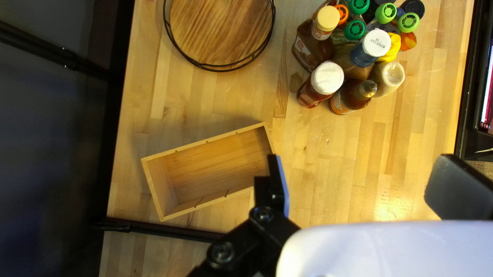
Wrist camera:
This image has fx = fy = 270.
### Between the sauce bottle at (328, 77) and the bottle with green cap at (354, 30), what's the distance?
0.089 m

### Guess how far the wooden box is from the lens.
0.615 m

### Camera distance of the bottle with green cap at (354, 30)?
0.457 m

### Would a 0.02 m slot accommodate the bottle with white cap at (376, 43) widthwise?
No

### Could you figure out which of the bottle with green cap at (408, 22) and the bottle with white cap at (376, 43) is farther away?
The bottle with green cap

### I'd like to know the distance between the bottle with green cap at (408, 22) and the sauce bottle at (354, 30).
0.099 m

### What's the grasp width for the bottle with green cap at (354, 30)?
0.033 m

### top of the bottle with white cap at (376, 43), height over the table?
0.210 m

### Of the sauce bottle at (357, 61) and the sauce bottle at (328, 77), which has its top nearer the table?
The sauce bottle at (328, 77)

